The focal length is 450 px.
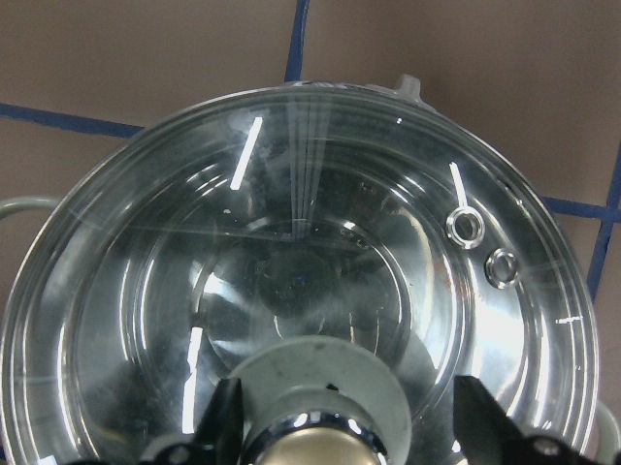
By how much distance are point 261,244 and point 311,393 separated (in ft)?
0.473

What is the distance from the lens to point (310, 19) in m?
0.294

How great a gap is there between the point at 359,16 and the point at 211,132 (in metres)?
0.172

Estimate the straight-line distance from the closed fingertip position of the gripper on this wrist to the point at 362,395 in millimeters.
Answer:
15

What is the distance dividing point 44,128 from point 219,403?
0.247 meters

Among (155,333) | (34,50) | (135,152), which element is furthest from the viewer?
(34,50)

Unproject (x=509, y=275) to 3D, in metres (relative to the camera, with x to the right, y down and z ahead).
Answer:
(0.092, 0.020, 0.211)

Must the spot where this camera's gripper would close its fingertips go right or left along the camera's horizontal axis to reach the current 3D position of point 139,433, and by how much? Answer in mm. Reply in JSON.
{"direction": "left", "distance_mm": 90}

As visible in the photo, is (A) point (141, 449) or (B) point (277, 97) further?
(A) point (141, 449)

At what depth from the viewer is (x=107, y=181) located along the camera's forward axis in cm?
17.0

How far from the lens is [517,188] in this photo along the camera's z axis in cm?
18.4

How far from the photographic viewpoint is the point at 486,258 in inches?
9.03

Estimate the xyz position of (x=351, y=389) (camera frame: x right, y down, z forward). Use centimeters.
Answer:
(1.3, 5.1, 14.6)

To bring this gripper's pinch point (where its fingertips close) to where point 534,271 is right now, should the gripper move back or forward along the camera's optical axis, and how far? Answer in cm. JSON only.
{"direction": "forward", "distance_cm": 4.0}

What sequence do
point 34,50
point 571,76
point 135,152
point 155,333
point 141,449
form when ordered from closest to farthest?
point 135,152
point 141,449
point 155,333
point 34,50
point 571,76

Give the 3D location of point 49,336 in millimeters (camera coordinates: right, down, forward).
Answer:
(-99, 39, 169)

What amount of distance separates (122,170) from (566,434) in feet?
0.712

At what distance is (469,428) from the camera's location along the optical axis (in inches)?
5.22

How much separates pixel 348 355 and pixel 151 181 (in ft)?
0.334

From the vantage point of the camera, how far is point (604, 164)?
1.038 feet

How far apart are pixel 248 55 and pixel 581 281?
9.09 inches

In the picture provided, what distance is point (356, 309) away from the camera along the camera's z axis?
0.944 ft

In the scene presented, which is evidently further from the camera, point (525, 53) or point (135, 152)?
point (525, 53)

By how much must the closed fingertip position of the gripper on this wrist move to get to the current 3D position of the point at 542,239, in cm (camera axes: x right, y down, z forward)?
(8.5, -5.5, 3.0)

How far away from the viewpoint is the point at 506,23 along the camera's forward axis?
0.989 ft

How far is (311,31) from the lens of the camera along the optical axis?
0.966 ft
